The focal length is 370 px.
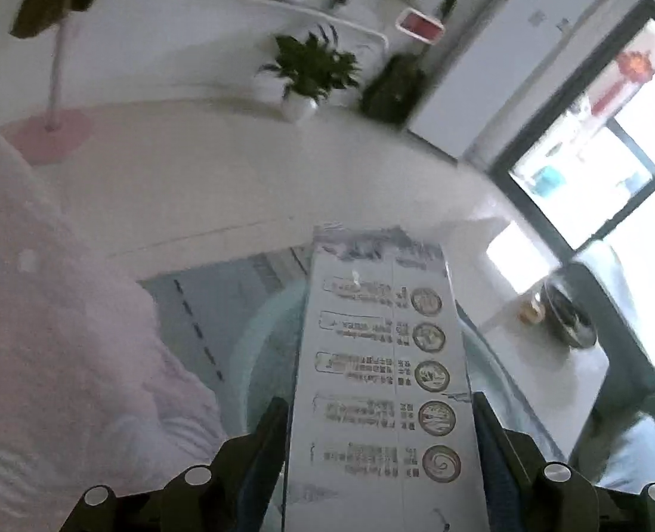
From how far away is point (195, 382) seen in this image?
0.168m

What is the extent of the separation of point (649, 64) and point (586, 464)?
3.673 meters

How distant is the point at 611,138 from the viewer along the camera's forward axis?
102.47 inches

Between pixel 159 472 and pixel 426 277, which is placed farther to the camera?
pixel 426 277

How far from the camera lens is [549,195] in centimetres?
296.9

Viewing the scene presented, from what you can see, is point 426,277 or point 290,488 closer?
point 290,488

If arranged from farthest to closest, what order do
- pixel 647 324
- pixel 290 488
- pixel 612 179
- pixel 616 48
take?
pixel 612 179
pixel 616 48
pixel 647 324
pixel 290 488

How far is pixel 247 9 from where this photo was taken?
4.434ft

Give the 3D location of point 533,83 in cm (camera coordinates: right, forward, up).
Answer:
(140.5, 211.2, 138.4)

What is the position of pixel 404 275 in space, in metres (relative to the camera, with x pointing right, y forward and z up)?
(0.029, 0.136, -0.004)

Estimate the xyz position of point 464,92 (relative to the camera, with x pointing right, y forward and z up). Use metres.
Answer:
(0.852, 2.124, 1.179)

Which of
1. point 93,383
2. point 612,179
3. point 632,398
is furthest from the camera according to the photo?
point 612,179

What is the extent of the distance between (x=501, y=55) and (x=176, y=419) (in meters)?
2.529

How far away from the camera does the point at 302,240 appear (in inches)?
50.51

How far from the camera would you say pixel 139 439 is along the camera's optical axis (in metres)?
0.104

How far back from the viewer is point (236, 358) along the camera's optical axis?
0.727ft

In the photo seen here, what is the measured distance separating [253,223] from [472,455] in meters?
1.201

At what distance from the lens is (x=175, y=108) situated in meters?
1.508

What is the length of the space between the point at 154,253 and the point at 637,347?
6.082ft

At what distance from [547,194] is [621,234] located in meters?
0.936

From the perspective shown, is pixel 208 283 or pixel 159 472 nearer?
pixel 159 472

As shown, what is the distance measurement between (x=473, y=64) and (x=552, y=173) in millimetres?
1666

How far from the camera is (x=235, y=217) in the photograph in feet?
3.995
